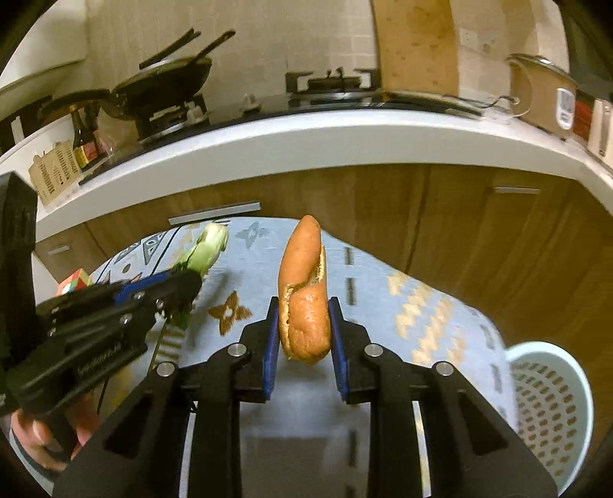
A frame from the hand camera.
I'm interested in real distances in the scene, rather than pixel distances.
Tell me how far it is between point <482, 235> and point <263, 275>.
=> About 399 mm
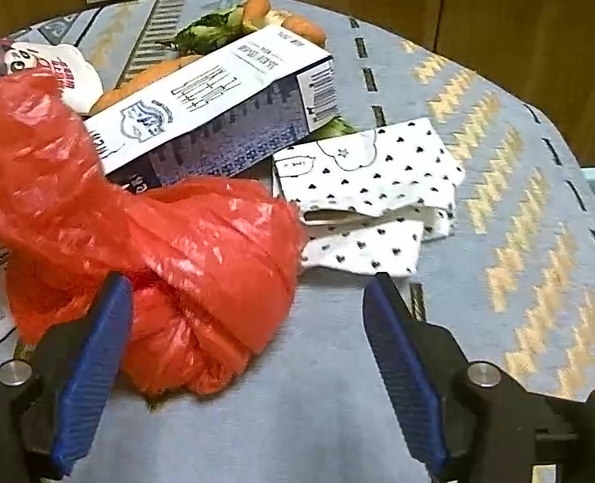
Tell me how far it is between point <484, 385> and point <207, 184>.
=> About 121 mm
